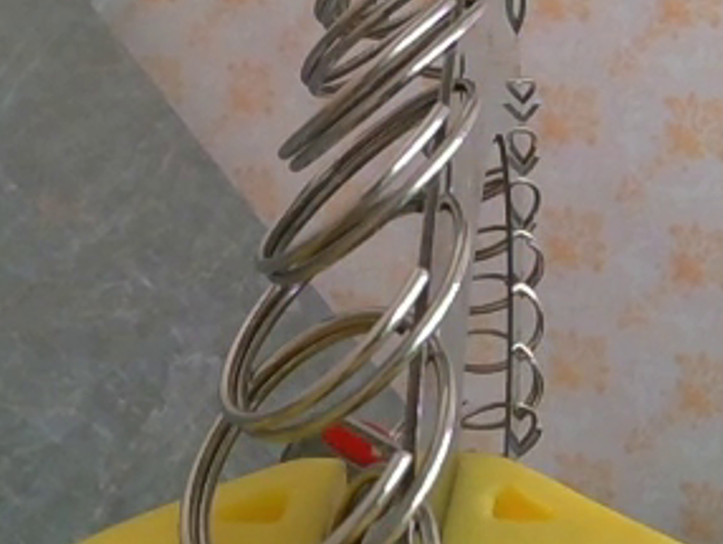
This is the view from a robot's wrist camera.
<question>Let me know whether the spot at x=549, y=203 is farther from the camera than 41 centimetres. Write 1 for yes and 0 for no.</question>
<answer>1</answer>
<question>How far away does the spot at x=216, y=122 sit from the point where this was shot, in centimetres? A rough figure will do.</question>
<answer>88</answer>
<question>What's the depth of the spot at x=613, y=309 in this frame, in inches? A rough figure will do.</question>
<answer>30</answer>
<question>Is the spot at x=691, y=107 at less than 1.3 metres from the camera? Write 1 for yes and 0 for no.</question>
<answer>1</answer>
